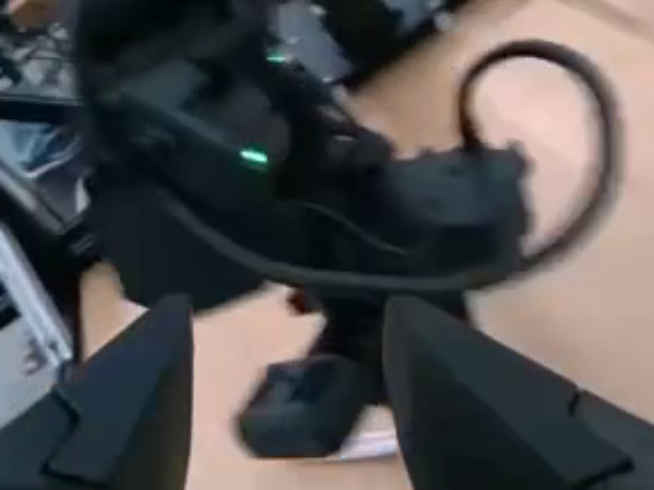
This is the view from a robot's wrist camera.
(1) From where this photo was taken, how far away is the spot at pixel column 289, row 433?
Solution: 0.272 m
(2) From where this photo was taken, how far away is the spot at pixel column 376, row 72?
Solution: 0.657 m
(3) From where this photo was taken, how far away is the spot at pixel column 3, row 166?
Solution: 0.651 m
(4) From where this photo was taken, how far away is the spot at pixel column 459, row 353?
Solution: 0.088 m
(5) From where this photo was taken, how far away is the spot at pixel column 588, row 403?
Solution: 0.078 m
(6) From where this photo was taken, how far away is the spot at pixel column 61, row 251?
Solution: 0.677 m
